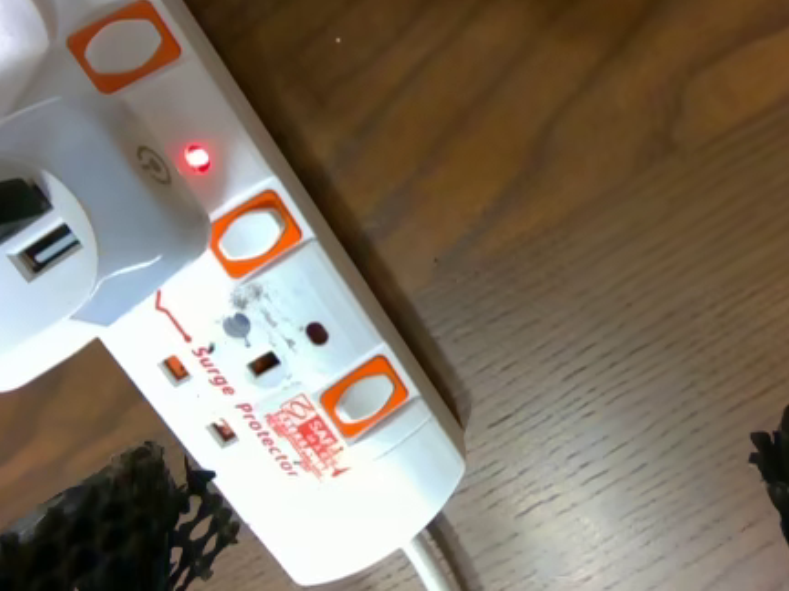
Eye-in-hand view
Operator: sideways + vertical offset from gripper axis to the red light at pixel (198, 159)
Answer in cm.
Robot: left 6.3 cm; up 3.3 cm
Operator: Tool tip moves 10 cm along its heading. Still short of the red light at pixel (198, 159) afterwards? (yes/no)
Robot: no
Operator: What's the camera's distance to the socket at pixel (265, 325)? Answer in cm.
Robot: 15.5 cm
Operator: What lateral offset separates the socket at pixel (265, 325) from the gripper's fingertips? Answer in cm.
Robot: left 4.9 cm
